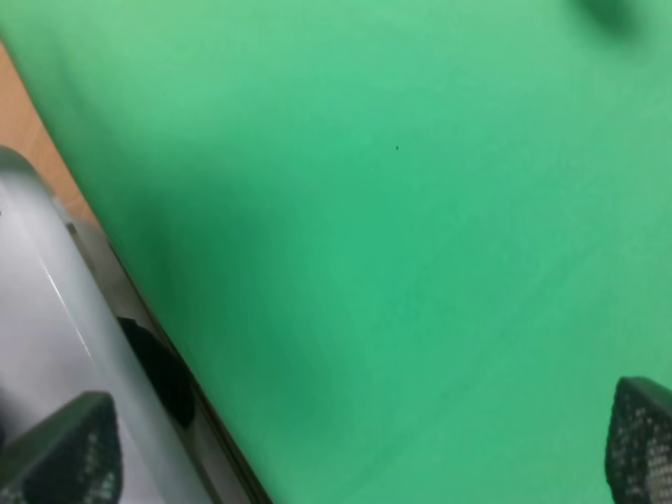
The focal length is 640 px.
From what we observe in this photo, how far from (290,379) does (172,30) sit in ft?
0.748

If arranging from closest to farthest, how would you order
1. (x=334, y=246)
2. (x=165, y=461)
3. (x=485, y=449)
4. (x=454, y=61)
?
(x=485, y=449) → (x=334, y=246) → (x=454, y=61) → (x=165, y=461)

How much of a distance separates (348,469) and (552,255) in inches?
6.14

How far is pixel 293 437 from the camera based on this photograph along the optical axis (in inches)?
12.63

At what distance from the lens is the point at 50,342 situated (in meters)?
0.510

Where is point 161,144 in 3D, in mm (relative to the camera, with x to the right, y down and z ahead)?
(-103, -63, 374)

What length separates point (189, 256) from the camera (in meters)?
0.352

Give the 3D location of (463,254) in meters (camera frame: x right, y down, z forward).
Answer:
(0.068, 0.001, 0.348)

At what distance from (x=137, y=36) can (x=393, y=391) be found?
0.265m

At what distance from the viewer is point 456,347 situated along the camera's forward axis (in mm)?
332

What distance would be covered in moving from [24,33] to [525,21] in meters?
0.310

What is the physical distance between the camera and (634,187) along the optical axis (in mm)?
360

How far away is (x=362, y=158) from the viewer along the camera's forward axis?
369mm

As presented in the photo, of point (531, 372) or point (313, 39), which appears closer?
point (531, 372)

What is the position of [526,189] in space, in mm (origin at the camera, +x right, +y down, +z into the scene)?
(106, -36, 360)

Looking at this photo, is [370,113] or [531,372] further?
[370,113]

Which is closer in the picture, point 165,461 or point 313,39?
point 313,39

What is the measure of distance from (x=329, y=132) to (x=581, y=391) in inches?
7.70

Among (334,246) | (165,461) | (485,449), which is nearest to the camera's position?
(485,449)

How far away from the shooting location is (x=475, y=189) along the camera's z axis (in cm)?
36.1

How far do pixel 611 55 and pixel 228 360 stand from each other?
11.33 inches

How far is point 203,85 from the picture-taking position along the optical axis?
15.21 inches

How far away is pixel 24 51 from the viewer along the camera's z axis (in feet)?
1.310
